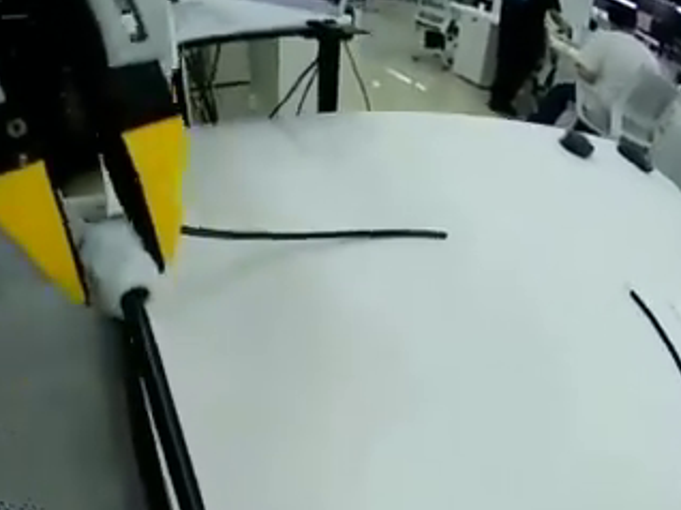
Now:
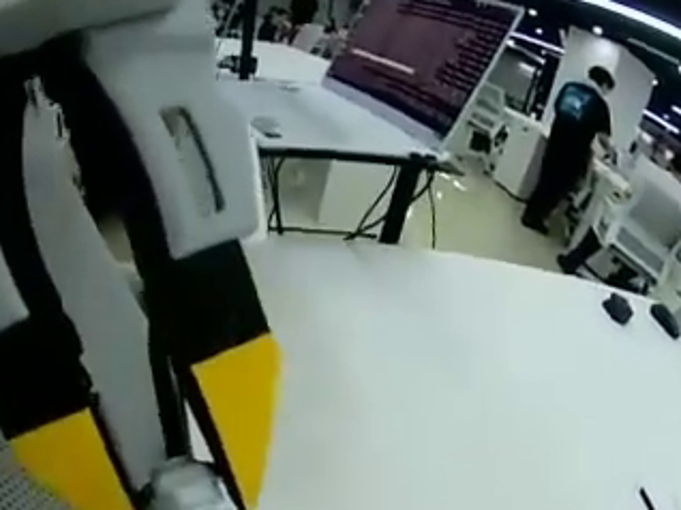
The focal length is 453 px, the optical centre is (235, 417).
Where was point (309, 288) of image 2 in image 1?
[236, 159]
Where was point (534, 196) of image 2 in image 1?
[497, 81]
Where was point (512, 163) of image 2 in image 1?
[469, 54]
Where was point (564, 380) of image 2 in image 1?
[521, 201]
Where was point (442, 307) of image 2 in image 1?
[377, 153]
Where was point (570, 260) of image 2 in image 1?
hidden
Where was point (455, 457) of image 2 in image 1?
[402, 268]
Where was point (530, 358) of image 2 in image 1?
[479, 185]
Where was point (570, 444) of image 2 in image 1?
[537, 253]
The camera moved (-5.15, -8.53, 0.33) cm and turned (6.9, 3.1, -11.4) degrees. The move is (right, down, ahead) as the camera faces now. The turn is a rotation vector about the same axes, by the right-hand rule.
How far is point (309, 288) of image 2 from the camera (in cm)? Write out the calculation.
In image 1: (236, 159)
Lens distortion: too large to triangulate
Estimated depth ~ 46.5 cm
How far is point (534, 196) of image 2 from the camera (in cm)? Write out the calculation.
In image 1: (497, 81)
Lens distortion: too large to triangulate
Estimated depth ~ 273.9 cm
